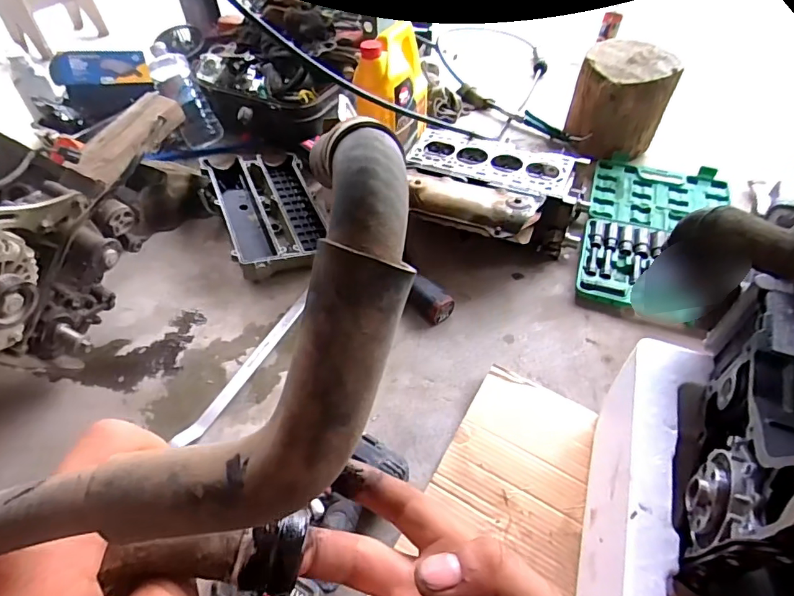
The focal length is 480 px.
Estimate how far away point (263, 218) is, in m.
1.01
